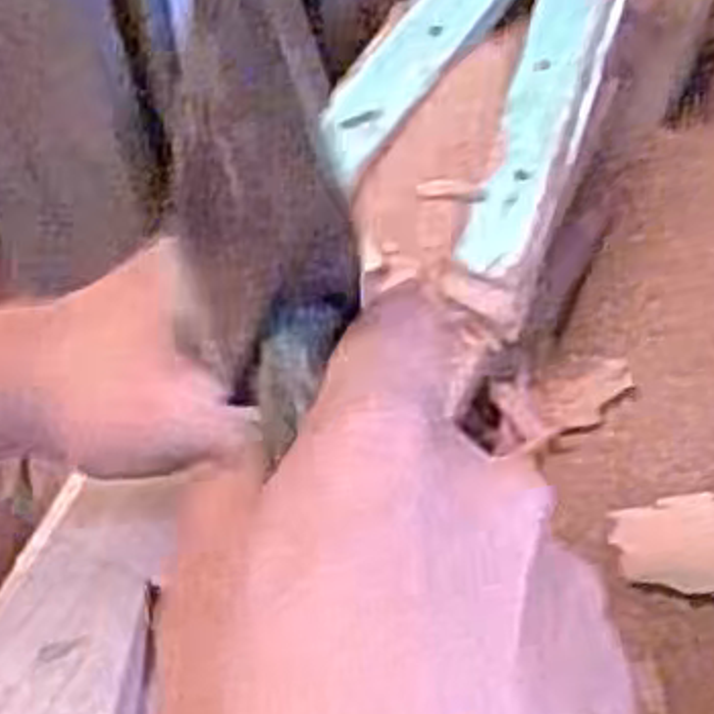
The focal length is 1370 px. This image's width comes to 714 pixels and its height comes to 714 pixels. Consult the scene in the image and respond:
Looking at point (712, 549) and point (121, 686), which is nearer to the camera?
point (121, 686)

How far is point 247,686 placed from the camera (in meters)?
0.21

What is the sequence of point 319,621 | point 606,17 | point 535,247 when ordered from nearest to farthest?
point 319,621
point 535,247
point 606,17

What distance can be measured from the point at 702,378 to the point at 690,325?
38 millimetres

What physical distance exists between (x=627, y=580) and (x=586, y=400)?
0.345ft

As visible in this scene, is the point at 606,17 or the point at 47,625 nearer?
the point at 47,625

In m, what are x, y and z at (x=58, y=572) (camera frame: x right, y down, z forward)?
(-0.116, 0.084, 0.529)

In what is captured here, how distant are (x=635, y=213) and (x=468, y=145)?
137 millimetres

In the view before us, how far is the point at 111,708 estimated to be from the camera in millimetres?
500

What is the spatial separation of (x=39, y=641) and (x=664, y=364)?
33.7 cm

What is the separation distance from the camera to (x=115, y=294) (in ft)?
1.30

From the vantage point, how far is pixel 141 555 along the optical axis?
1.710 feet

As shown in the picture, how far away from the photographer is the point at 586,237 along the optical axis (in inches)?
30.38

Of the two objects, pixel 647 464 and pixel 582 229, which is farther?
pixel 582 229

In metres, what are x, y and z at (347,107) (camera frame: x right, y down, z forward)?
(-0.005, -0.126, 0.693)

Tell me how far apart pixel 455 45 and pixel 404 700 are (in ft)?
1.87

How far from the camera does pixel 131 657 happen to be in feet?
1.66

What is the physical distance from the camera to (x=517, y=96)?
705mm

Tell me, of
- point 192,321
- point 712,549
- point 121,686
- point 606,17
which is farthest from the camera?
point 606,17

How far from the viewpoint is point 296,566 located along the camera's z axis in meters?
0.22

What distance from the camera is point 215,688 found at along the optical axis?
215 millimetres

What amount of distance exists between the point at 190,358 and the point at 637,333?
1.252 ft

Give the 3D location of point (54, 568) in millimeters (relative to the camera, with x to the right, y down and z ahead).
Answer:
(-118, 82, 530)
